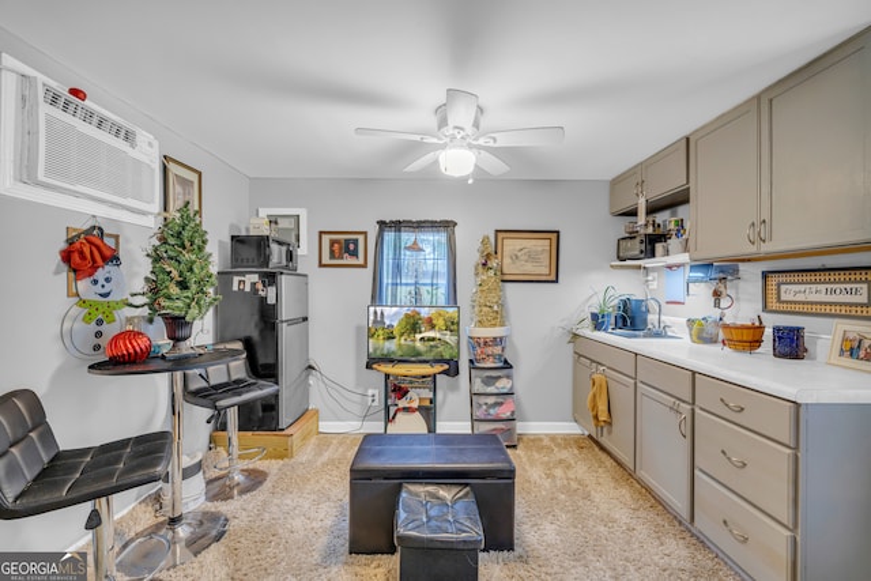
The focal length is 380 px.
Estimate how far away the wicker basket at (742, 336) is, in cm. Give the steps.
Edges: (720, 330), (765, 330)
Real size ≈ 26.2 cm
Apparent size = 765 - 720 = 45 px
Distance from the camera = focal length · real size / apparent size = 380 · 26.2 / 45 = 221.2 cm
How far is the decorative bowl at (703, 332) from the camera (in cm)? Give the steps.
Edges: (687, 327), (720, 327)
Real size ≈ 23.3 cm
Apparent size = 720 - 687 = 33 px
Distance from the camera = focal length · real size / apparent size = 380 · 23.3 / 33 = 268.3 cm
